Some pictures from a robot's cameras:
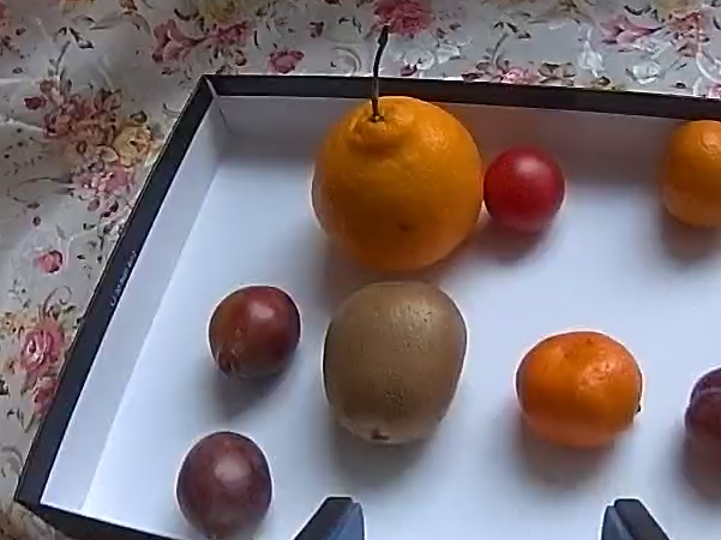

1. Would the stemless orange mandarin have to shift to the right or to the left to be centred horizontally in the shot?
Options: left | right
left
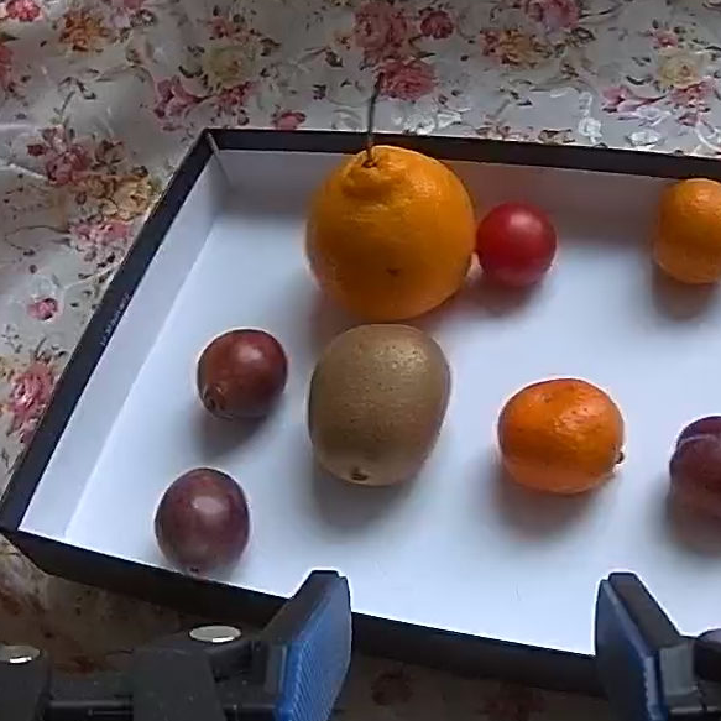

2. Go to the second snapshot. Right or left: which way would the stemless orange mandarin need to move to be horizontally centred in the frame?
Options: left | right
left
